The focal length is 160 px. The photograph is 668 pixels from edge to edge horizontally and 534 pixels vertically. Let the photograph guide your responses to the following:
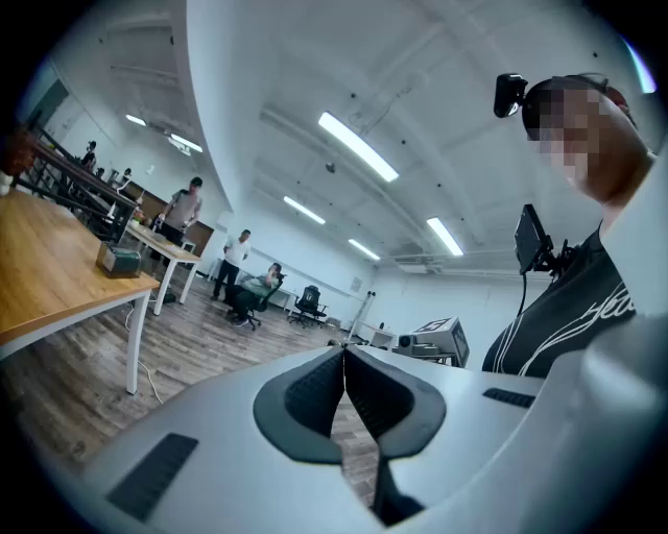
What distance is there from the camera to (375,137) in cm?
229.8

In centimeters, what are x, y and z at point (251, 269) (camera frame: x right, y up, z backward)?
(-290.6, -8.2, -473.0)

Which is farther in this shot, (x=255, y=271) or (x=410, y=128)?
(x=255, y=271)

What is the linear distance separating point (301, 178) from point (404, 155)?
2.697 meters

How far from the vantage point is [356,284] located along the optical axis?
6.542 meters

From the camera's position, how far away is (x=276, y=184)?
4.173 metres

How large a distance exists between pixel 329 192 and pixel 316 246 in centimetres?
222.0

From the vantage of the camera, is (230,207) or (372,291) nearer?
(230,207)

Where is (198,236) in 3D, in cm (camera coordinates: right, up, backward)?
(-448.8, 98.2, -397.2)

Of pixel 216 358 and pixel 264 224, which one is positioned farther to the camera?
pixel 264 224

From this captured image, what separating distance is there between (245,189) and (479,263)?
7.077m

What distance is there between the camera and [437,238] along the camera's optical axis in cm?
397.6

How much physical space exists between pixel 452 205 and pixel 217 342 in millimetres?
4844

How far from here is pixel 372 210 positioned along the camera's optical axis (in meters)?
4.087

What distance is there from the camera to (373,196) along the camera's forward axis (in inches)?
130.69

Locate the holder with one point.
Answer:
[119, 259]

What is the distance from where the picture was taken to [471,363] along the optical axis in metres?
2.713

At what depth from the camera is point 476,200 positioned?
249.0 cm
